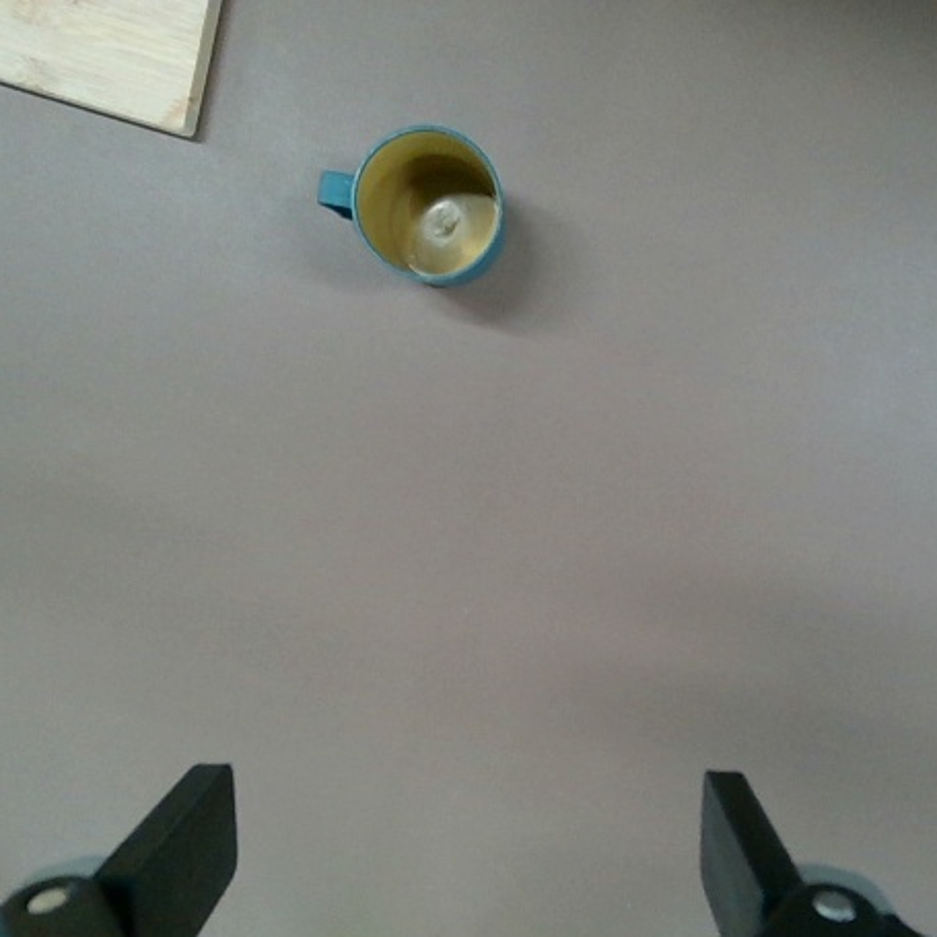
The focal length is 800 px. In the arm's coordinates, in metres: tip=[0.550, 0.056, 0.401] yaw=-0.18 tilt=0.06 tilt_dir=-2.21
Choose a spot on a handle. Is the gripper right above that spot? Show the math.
Handle: pixel (338, 186)
Where the gripper would land: (522, 486)
Offset right in the picture ≈ -0.098 m
Offset up in the picture ≈ 0.185 m
Picture right, in the arm's axes = (cos(yaw), sin(yaw)) = (cos(-0.18), sin(-0.18)) = (0.984, -0.179)
Picture up, in the arm's axes = (-sin(yaw), cos(yaw)) = (0.179, 0.984)
Move = offset right * picture right + offset up * picture up = -0.098 * (0.984, -0.179) + 0.185 * (0.179, 0.984) = (-0.063, 0.200) m
Target = tip + move = (0.550, 0.056) + (-0.063, 0.200) = (0.487, 0.256) m
Distance to move = sqrt((-0.063)^2 + 0.200^2) = 0.210 m
Lined up (within 0.02 m)? 0.210 >= 0.02, so no
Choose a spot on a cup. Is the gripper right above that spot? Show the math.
Cup: pixel (425, 196)
Where the gripper would land: (522, 486)
Offset right in the picture ≈ -0.060 m
Offset up in the picture ≈ 0.193 m
Picture right, in the arm's axes = (cos(yaw), sin(yaw)) = (cos(-0.18), sin(-0.18)) = (0.984, -0.179)
Picture up, in the arm's axes = (-sin(yaw), cos(yaw)) = (0.179, 0.984)
Move = offset right * picture right + offset up * picture up = -0.060 * (0.984, -0.179) + 0.193 * (0.179, 0.984) = (-0.024, 0.201) m
Target = tip + move = (0.550, 0.056) + (-0.024, 0.201) = (0.526, 0.257) m
Distance to move = sqrt((-0.024)^2 + 0.201^2) = 0.202 m
Lined up (within 0.02 m)? 0.202 >= 0.02, so no
